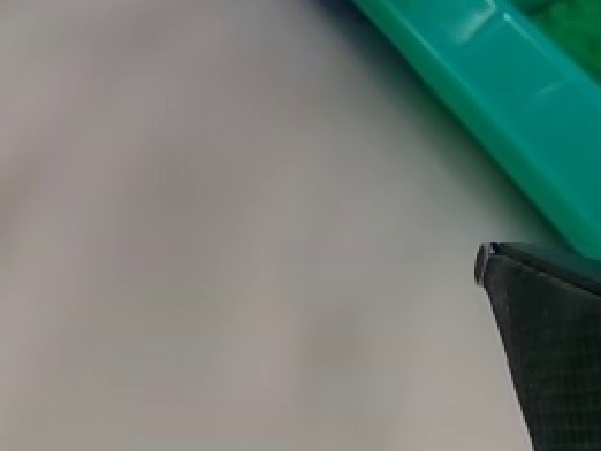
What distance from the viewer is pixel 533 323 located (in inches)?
3.83

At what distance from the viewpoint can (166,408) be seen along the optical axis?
18.6 cm

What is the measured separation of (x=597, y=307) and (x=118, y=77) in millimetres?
193

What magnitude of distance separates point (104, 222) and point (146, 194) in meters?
0.015

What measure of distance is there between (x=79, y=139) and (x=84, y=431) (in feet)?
0.285

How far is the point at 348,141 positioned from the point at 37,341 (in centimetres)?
11.0

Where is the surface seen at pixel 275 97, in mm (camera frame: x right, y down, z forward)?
(-8, -37, 266)

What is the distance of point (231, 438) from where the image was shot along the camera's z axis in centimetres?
18.5

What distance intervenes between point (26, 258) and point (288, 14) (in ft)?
0.445

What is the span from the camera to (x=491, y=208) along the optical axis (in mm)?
256

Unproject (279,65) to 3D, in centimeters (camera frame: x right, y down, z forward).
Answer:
(-0.7, -4.8, 27.7)

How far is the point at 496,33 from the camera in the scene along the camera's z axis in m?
0.244

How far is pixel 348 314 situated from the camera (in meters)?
0.217

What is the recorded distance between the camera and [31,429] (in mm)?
173

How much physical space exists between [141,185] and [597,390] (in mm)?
159

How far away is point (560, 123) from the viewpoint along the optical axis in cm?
23.1

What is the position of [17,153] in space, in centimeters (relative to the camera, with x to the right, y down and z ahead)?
(-7.2, -1.8, 22.4)

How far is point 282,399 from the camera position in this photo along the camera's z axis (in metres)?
0.196
